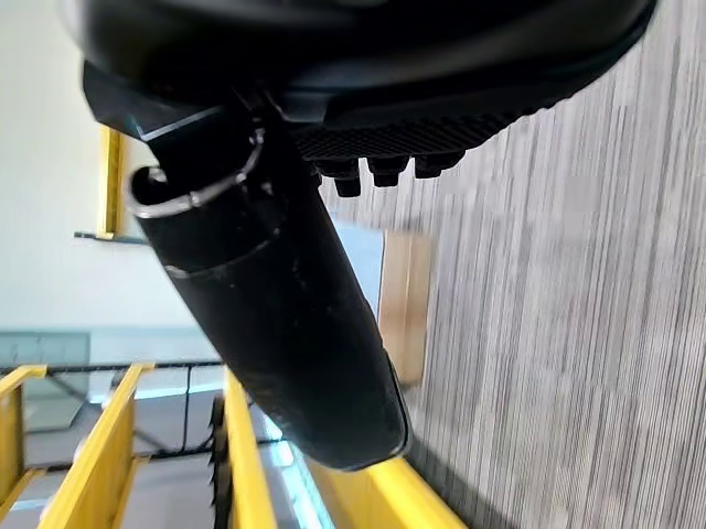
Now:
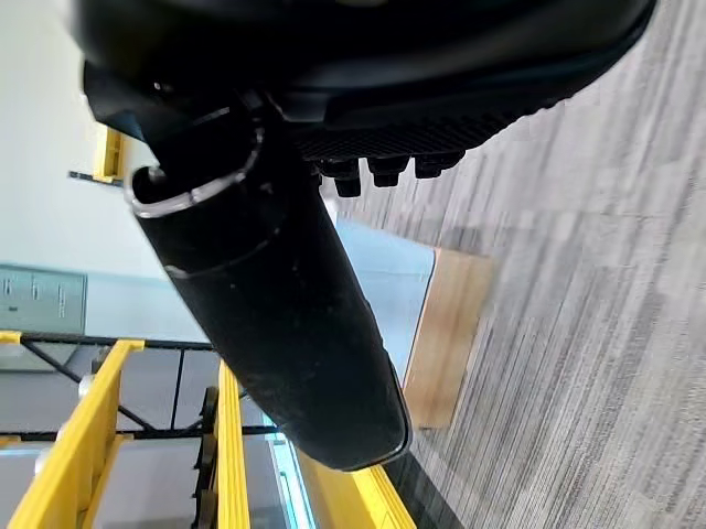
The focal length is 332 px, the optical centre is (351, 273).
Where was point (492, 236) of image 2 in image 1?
[427, 217]
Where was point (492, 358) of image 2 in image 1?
[441, 310]
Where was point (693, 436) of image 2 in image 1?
[565, 311]
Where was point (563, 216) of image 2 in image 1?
[466, 187]
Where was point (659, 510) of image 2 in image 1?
[558, 374]
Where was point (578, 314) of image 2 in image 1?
[486, 253]
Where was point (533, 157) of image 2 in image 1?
hidden
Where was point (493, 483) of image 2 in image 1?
[457, 410]
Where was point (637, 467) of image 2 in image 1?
[539, 349]
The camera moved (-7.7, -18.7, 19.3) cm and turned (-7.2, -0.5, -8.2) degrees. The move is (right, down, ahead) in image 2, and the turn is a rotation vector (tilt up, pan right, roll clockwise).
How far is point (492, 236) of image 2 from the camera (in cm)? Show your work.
In image 1: (427, 217)
Lens distortion: small
Corrected for the turn = (427, 217) rotated by (7.2, 0.5, 8.2) degrees = (443, 185)
Shift in y = 185 − 236 = -51 px
Pixels from centre = 185 − 273 = -88 px
Depth = (focal length × move down − pixels from centre × move ahead) / shift = (332 × (-18.7) − (-88) × 19.3) / (-51) = (-6208.4 − (-1698.4)) / (-51) = -4510 / (-51) = 88.4 cm
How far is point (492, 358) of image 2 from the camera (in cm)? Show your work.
In image 1: (441, 310)
Lens distortion: small
Corrected for the turn = (441, 310) rotated by (7.2, 0.5, 8.2) degrees = (440, 281)
Shift in y = 281 − 358 = -77 px
Pixels from centre = 281 − 273 = 8 px
Depth = (focal length × move down − pixels from centre × move ahead) / shift = (332 × (-18.7) − 8 × 19.3) / (-77) = (-6208.4 − 154.4) / (-77) = -6362.8 / (-77) = 82.6 cm
